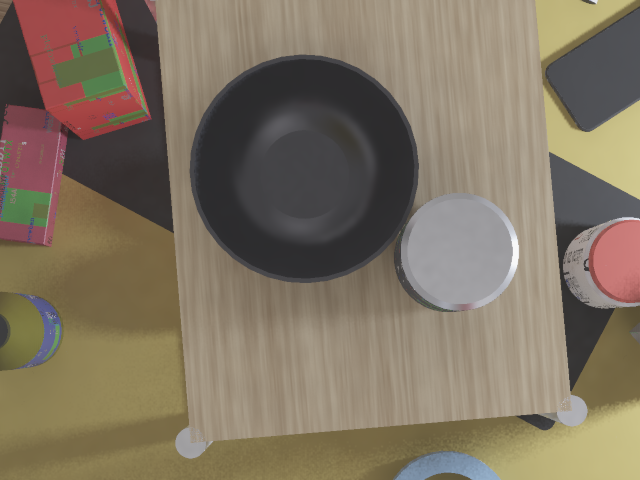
estimated 3D distance, the bowl at (304,168) to the can at (456,253):
0.16 metres
the bowl at (304,168) depth (from camera):
1.28 metres
the can at (456,253) distance to camera:
1.17 metres
